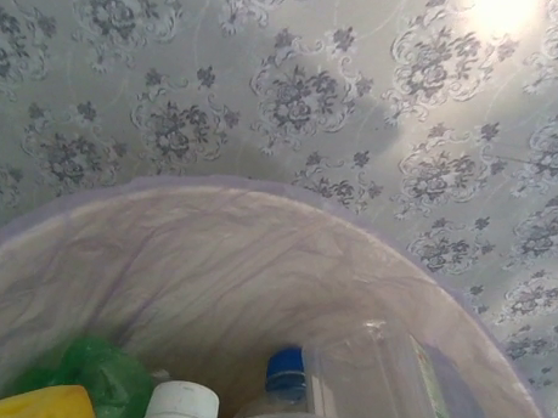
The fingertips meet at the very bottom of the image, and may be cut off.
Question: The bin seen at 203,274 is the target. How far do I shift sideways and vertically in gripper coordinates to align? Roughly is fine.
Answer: 0.06 m to the left, 0.05 m down

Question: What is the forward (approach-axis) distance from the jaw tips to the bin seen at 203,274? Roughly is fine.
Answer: 0.14 m

